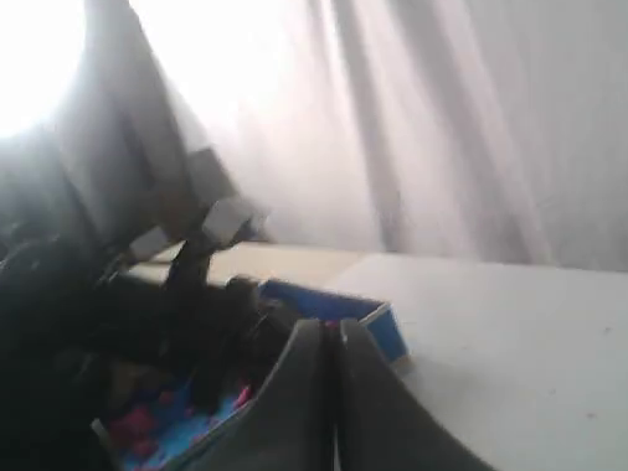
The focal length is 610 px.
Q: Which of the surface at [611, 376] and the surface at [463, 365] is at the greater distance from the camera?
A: the surface at [463, 365]
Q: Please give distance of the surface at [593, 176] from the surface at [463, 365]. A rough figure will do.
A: roughly 34 centimeters
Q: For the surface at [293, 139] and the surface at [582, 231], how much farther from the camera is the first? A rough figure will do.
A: roughly 52 centimeters
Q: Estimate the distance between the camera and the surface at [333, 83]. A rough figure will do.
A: roughly 126 centimeters
